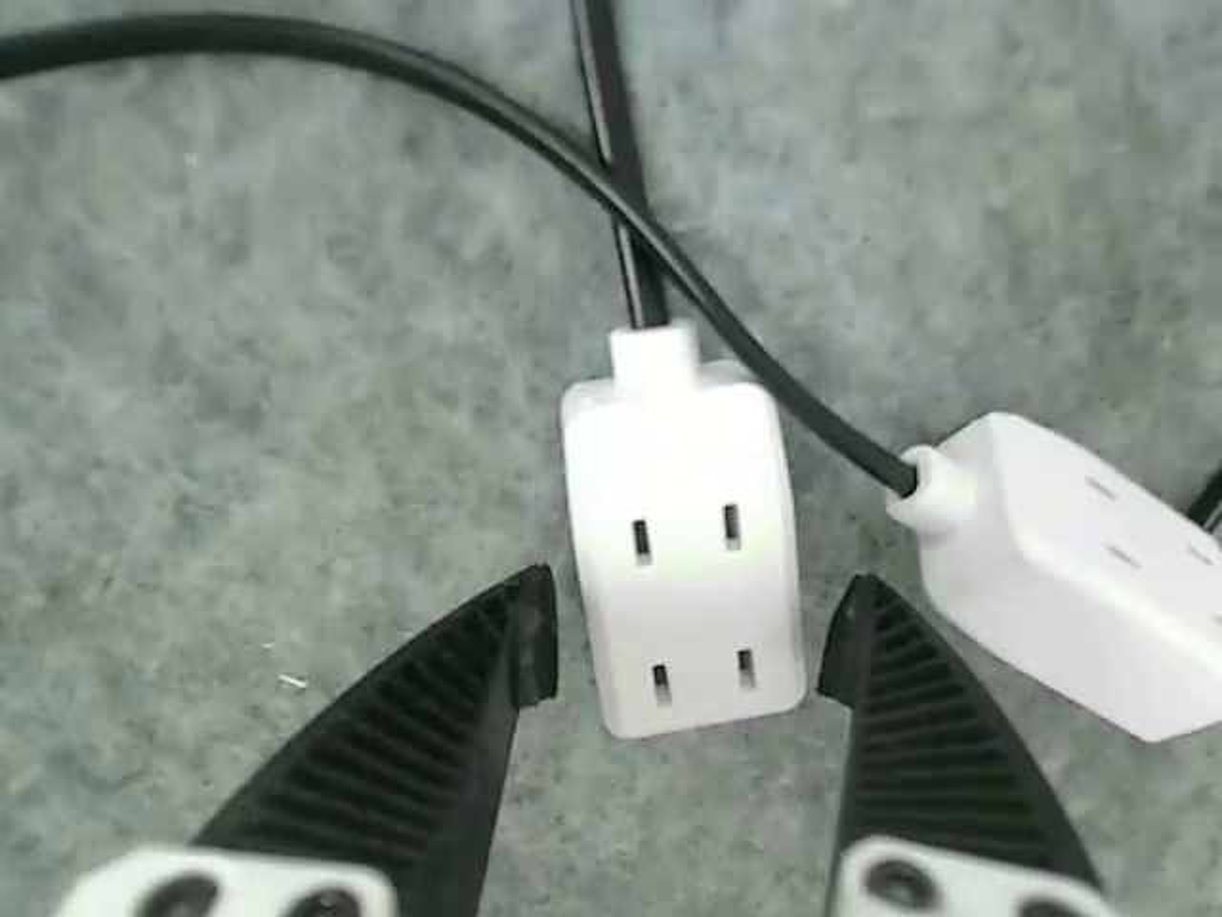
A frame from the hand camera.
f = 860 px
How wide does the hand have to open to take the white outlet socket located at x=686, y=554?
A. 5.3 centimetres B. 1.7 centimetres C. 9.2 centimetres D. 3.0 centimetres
D. 3.0 centimetres
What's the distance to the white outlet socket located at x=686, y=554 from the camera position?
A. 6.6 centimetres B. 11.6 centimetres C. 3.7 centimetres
B. 11.6 centimetres
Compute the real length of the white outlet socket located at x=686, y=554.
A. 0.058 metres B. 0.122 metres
A. 0.058 metres
